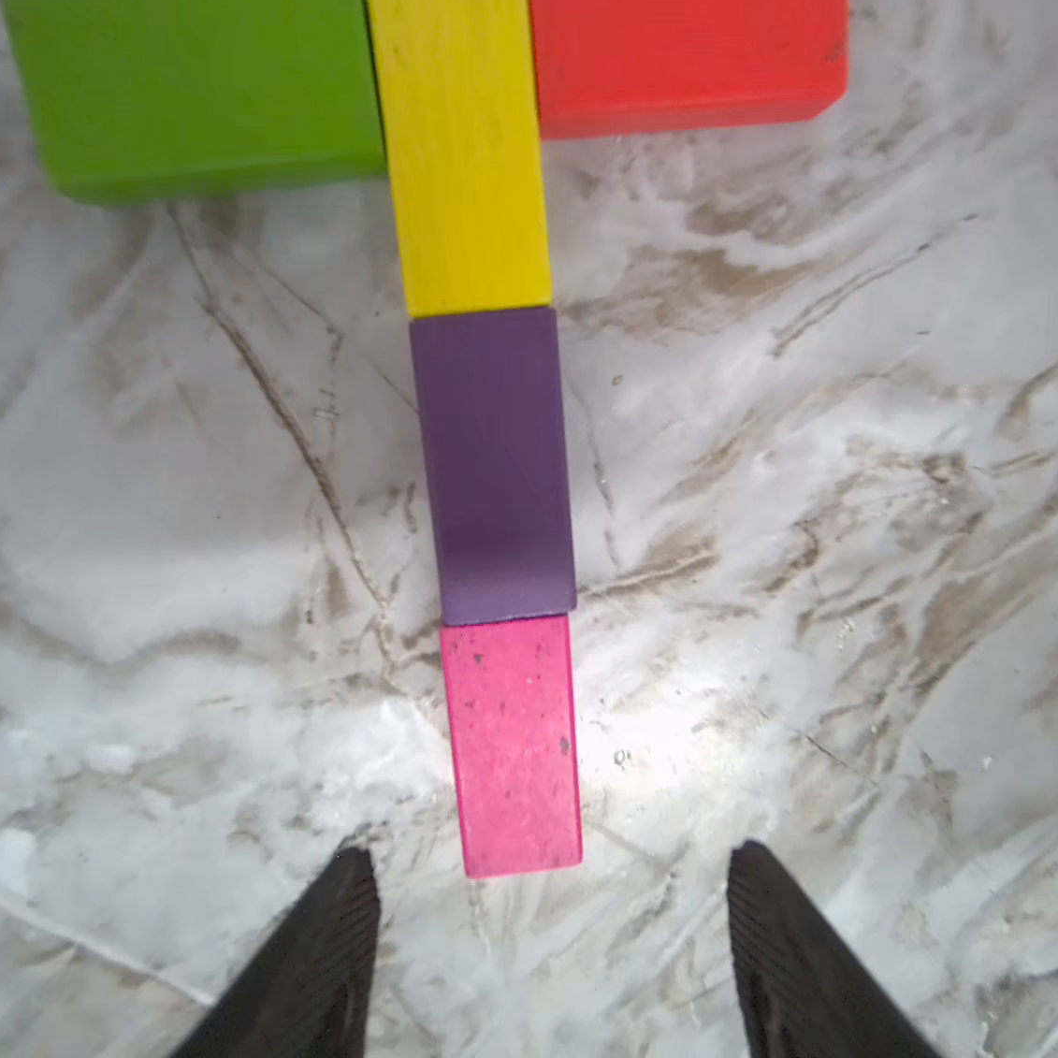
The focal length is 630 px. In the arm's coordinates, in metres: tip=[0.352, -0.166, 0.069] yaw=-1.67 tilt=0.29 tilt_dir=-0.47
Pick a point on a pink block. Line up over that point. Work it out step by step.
Pink block: pixel (515, 746)
Where the gripper would land: (530, 708)
Offset right in the image ≈ -0.003 m
Offset up in the image ≈ -0.008 m
Image right, in the arm's axes = (cos(yaw), sin(yaw)) = (cos(-1.67), sin(-1.67)) = (-0.099, -0.995)
Image up, in the arm's axes = (-sin(yaw), cos(yaw)) = (0.995, -0.099)
Move = offset right × image right + offset up × image up = -0.003 × (-0.099, -0.995) + (-0.008) × (0.995, -0.099) = (-0.008, 0.004) m
Target = tip + move = (0.352, -0.166) + (-0.008, 0.004) = (0.344, -0.162) m
Length of the move = √((-0.008)² + 0.004²) = 0.009 m
Already lined up (within 0.02 m)? 0.009 < 0.02, so yes
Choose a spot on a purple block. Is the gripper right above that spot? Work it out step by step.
Purple block: pixel (498, 464)
Where the gripper would land: (530, 708)
Offset right in the image ≈ -0.006 m
Offset up in the image ≈ 0.053 m
Image right, in the arm's axes = (cos(yaw), sin(yaw)) = (cos(-1.67), sin(-1.67)) = (-0.099, -0.995)
Image up, in the arm's axes = (-sin(yaw), cos(yaw)) = (0.995, -0.099)
Move = offset right × image right + offset up × image up = -0.006 × (-0.099, -0.995) + 0.053 × (0.995, -0.099) = (0.053, 0.001) m
Target = tip + move = (0.352, -0.166) + (0.053, 0.001) = (0.405, -0.165) m
Length of the move = √(0.053² + 0.001²) = 0.053 m
Lined up (within 0.02 m)? 0.053 ≥ 0.02, so no
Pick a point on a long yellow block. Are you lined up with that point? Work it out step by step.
Long yellow block: pixel (458, 121)
Where the gripper would land: (530, 708)
Offset right in the image ≈ -0.012 m
Offset up in the image ≈ 0.113 m
Image right, in the arm's axes = (cos(yaw), sin(yaw)) = (cos(-1.67), sin(-1.67)) = (-0.099, -0.995)
Image up, in the arm's axes = (-sin(yaw), cos(yaw)) = (0.995, -0.099)
Move = offset right × image right + offset up × image up = -0.012 × (-0.099, -0.995) + 0.113 × (0.995, -0.099) = (0.114, 0.001) m
Target = tip + move = (0.352, -0.166) + (0.114, 0.001) = (0.466, -0.165) m
Length of the move = √(0.114² + 0.001²) = 0.114 m
Lined up (within 0.02 m)? 0.114 ≥ 0.02, so no
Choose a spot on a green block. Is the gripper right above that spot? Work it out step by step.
Green block: pixel (198, 81)
Where the gripper would land: (530, 708)
Offset right in the image ≈ -0.059 m
Offset up in the image ≈ 0.118 m
Image right, in the arm's axes = (cos(yaw), sin(yaw)) = (cos(-1.67), sin(-1.67)) = (-0.099, -0.995)
Image up, in the arm's axes = (-sin(yaw), cos(yaw)) = (0.995, -0.099)
Move = offset right × image right + offset up × image up = -0.059 × (-0.099, -0.995) + 0.118 × (0.995, -0.099) = (0.123, 0.047) m
Target = tip + move = (0.352, -0.166) + (0.123, 0.047) = (0.475, -0.119) m
Length of the move = √(0.123² + 0.047²) = 0.132 m
Lined up (within 0.02 m)? 0.132 ≥ 0.02, so no
